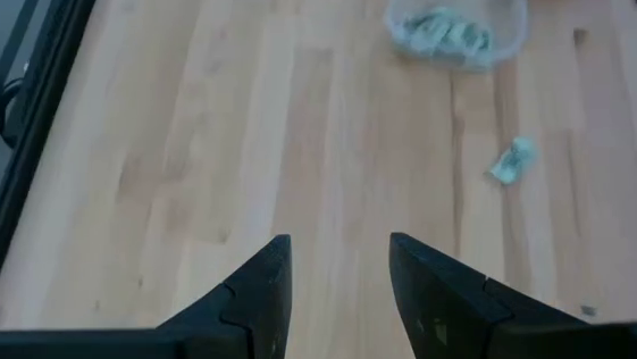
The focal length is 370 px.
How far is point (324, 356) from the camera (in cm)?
34.5
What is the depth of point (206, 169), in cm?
41.8
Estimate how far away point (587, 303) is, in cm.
33.3
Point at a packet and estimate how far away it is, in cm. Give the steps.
Position in the image: (516, 159)
Opposite edges: (504, 152), (525, 170)
Span in pixels = √((525 - 504)² + (170 - 152)²) = 28 px
Physical span ≈ 2.7 cm
Depth = focal length · physical span / span in pixels = 370 · 2.7 / 28 = 35.7 cm
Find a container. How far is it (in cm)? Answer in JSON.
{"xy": [459, 24], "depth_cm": 41.9}
